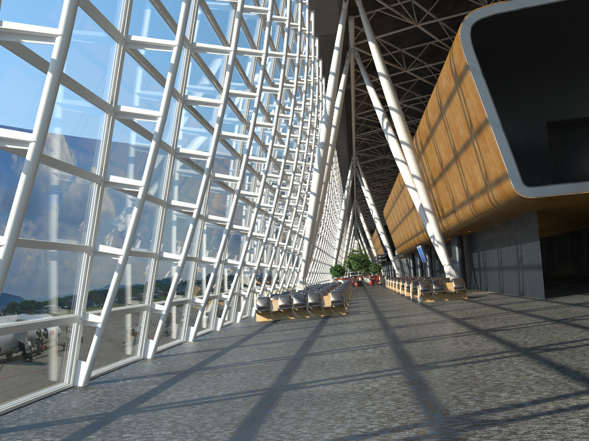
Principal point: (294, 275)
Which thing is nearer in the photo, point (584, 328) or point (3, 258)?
point (3, 258)

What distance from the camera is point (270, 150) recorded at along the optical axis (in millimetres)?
15879

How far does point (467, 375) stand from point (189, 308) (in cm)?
862

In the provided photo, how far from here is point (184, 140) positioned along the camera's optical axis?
37.2 ft

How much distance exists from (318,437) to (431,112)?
17.9m

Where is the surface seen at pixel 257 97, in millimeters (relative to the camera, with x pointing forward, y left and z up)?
(13183, 950, 4639)

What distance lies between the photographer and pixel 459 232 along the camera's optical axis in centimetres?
2538

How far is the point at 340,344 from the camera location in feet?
33.9

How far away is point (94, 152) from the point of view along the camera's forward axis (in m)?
7.82

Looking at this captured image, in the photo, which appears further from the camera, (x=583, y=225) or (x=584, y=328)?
(x=583, y=225)

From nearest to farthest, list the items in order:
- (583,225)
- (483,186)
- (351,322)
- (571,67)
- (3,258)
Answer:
(3,258) → (351,322) → (483,186) → (571,67) → (583,225)

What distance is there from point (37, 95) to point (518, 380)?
677 cm

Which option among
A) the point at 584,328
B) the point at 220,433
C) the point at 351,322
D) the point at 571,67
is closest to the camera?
the point at 220,433

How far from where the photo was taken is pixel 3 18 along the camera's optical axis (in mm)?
5583

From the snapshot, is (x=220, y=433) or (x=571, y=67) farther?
(x=571, y=67)

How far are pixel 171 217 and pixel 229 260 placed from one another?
16.1ft

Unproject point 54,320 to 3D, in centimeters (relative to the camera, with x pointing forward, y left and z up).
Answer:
(735, 348, -65)

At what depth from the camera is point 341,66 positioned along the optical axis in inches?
1210

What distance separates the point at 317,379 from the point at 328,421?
2074 mm

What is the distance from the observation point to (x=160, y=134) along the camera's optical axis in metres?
7.91

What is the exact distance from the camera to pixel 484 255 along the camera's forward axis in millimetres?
24865

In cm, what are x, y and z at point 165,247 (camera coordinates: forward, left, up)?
(1126, 287, 63)

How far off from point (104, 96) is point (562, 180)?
19682 millimetres
